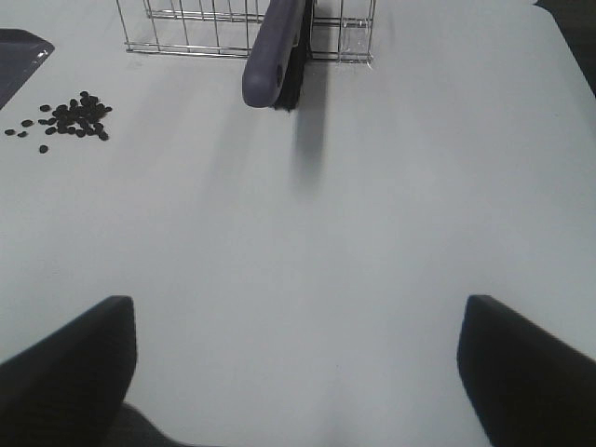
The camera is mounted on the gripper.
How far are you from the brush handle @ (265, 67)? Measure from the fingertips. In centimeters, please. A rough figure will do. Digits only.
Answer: 26
